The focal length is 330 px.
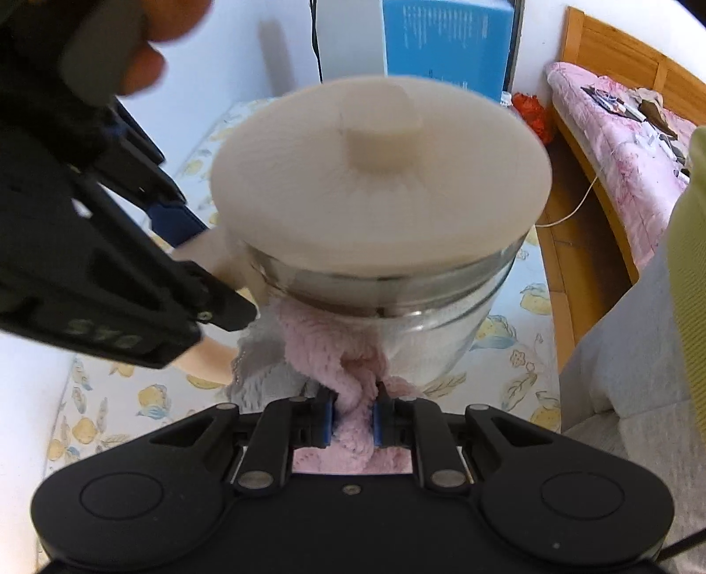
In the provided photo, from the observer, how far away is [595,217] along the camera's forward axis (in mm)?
1251

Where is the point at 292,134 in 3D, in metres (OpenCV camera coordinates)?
(-0.026, -0.070, 0.123)

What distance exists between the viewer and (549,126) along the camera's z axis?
1441 millimetres

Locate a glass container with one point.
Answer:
[441, 326]

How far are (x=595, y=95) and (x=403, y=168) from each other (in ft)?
5.695

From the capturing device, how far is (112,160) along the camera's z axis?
0.093 meters

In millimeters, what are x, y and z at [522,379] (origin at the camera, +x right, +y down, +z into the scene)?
(137, 62, 238)

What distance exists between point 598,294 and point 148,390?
141.4 cm

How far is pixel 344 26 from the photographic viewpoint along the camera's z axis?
0.494 metres

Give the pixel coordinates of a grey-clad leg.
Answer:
[631, 353]

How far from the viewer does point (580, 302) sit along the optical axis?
1.042 m

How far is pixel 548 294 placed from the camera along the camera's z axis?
10.93 inches

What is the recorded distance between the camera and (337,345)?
11.8cm

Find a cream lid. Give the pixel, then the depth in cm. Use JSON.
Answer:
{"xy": [380, 185], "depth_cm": 10.2}

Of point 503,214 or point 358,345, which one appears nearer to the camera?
point 503,214

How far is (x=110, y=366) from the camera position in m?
0.268

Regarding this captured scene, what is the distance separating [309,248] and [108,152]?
0.087m

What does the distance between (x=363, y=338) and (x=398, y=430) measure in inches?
1.60

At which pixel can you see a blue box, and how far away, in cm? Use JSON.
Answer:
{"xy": [445, 39], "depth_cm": 28.5}

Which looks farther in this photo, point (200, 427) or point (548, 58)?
point (548, 58)

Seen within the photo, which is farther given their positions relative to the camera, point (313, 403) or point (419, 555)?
point (313, 403)
